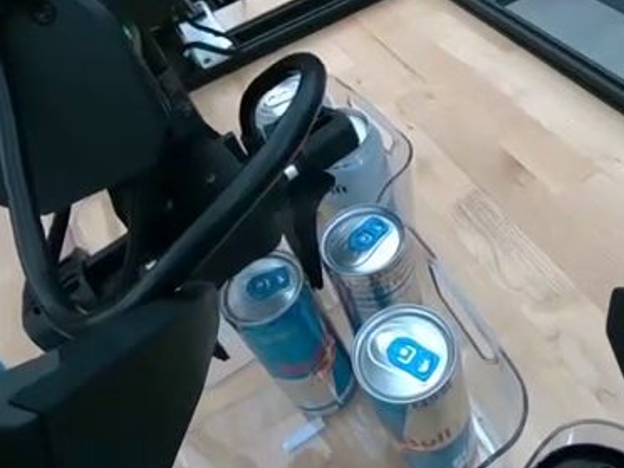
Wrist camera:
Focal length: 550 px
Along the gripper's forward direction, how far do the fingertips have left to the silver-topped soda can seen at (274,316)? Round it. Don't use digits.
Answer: six inches
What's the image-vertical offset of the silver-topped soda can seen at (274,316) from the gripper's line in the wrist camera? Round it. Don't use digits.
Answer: down four inches
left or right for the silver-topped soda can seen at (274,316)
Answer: left
